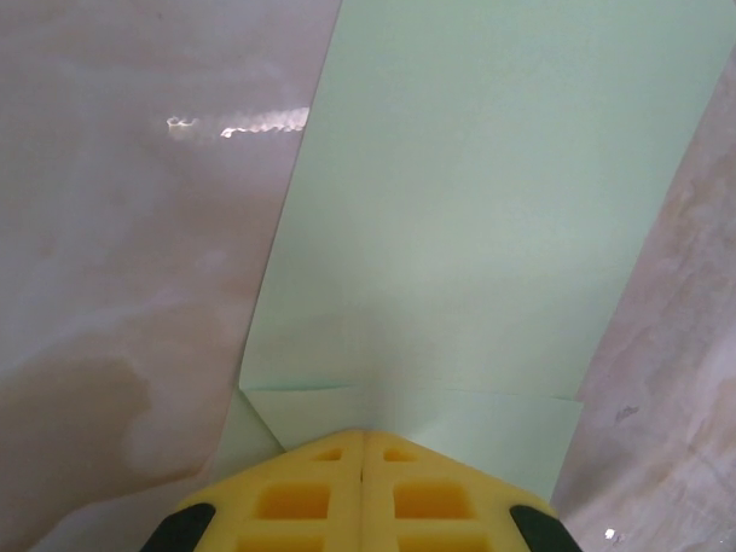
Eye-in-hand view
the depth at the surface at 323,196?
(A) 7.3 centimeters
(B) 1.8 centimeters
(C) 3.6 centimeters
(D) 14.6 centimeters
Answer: (A)
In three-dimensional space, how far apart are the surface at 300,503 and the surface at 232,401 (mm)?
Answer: 19 millimeters
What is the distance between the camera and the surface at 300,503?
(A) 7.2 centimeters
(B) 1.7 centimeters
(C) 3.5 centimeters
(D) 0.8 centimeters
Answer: (A)
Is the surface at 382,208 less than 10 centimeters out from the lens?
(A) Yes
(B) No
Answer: (A)
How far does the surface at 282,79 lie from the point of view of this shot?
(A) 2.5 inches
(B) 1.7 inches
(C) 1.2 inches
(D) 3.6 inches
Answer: (A)
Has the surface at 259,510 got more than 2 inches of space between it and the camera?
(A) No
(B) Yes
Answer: (B)
